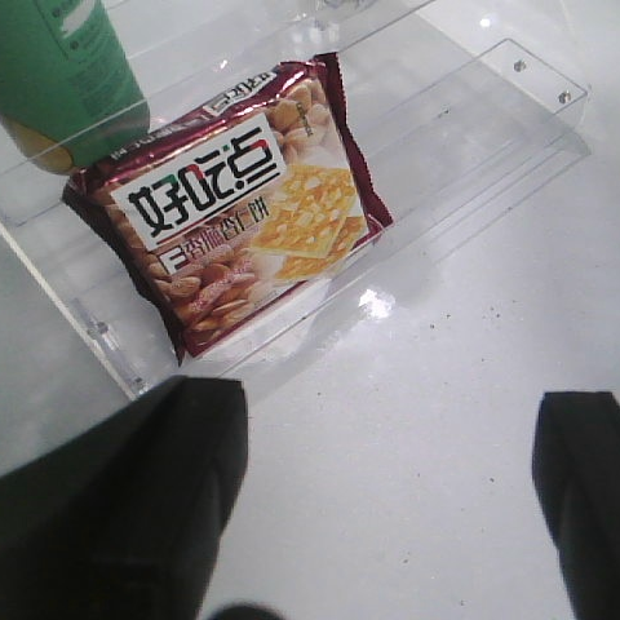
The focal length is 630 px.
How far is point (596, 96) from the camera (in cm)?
48.2
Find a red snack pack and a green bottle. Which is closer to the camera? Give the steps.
Red snack pack: at (242, 200), depth ≈ 31.8 cm
Green bottle: at (58, 74), depth ≈ 26.9 cm
Comparison: 26.9 < 31.8
Answer: green bottle
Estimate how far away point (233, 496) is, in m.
0.103
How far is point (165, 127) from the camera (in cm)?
30.1
